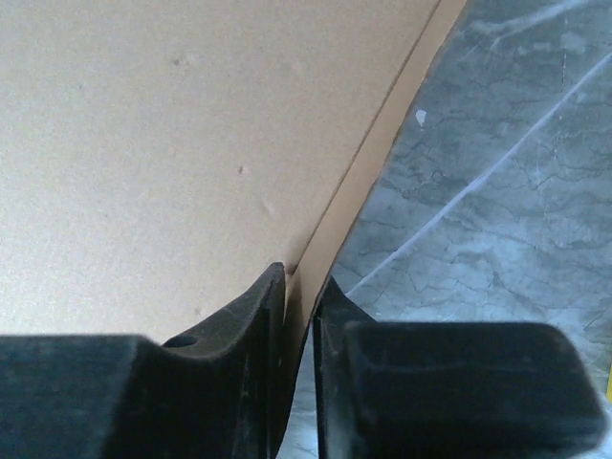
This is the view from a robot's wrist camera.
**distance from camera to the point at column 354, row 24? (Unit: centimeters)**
13.7 centimeters

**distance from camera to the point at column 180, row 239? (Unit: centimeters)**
17.3 centimeters

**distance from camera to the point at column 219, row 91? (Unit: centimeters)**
15.2 centimeters

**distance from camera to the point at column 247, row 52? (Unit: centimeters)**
14.6 centimeters

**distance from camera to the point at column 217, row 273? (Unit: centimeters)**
17.6 centimeters

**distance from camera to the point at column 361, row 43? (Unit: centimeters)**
13.8 centimeters

